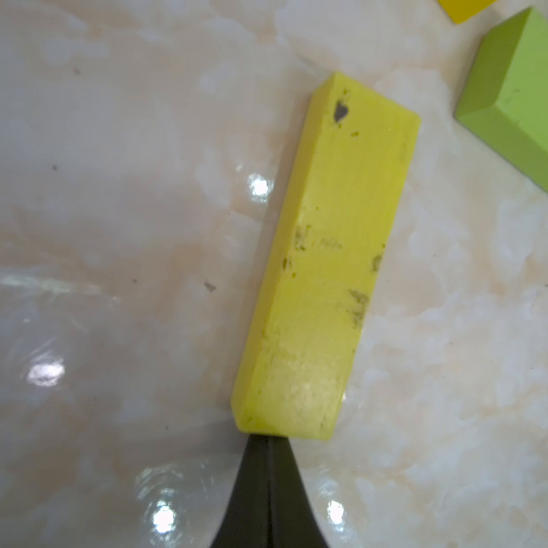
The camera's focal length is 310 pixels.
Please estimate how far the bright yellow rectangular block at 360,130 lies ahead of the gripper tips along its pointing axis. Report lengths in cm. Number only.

2.1

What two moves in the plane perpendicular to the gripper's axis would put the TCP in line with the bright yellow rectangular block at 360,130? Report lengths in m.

right: 0.023; up: 0.082

